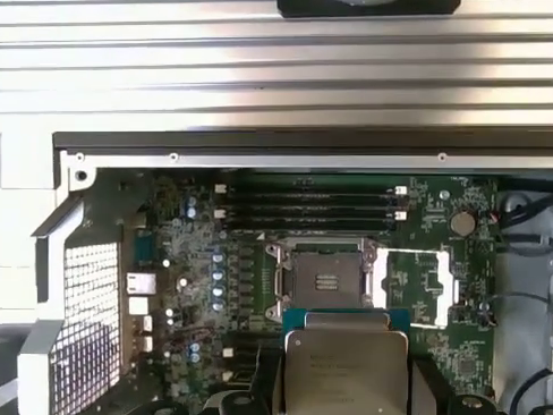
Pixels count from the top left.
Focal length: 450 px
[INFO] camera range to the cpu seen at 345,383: 0.152 m
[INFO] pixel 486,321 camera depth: 0.362 m
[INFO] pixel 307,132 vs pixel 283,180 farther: Pixel 283,180
